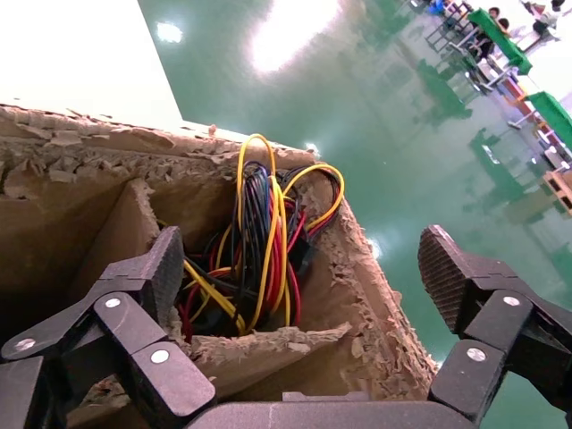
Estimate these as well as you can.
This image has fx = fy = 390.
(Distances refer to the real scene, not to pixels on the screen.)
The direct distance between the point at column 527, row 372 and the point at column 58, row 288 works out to 0.23 m.
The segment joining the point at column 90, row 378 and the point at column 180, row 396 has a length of 0.04 m.
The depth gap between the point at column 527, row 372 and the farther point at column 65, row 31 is 0.41 m.
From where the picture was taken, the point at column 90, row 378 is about 0.10 m away.
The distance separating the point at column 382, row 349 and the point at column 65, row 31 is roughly 0.56 m.
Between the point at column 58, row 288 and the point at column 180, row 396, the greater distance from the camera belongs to the point at column 58, row 288.
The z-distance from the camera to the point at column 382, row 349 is 0.19 m.
